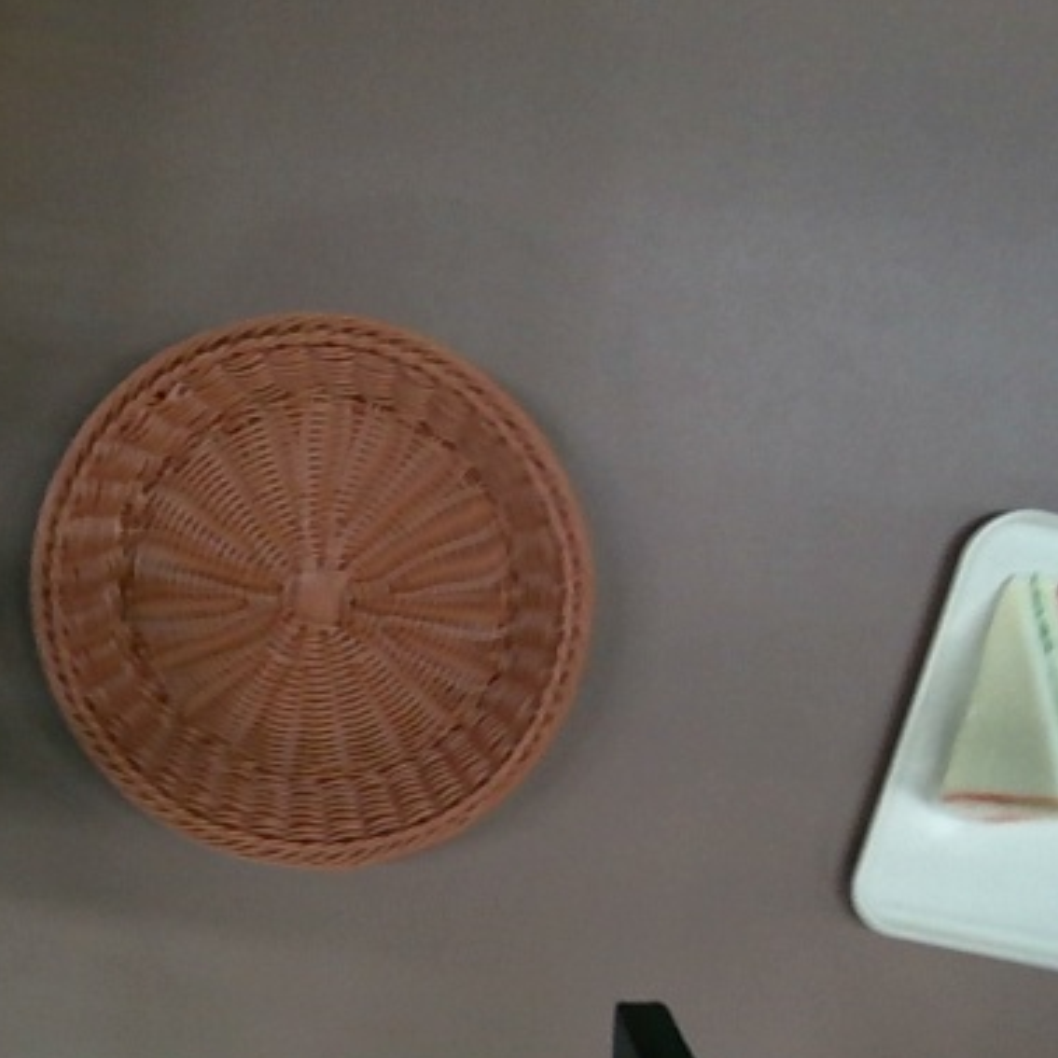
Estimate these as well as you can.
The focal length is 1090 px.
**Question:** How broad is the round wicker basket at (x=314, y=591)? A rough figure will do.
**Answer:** about 290 mm

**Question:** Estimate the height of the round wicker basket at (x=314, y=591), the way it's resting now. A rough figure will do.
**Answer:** about 56 mm

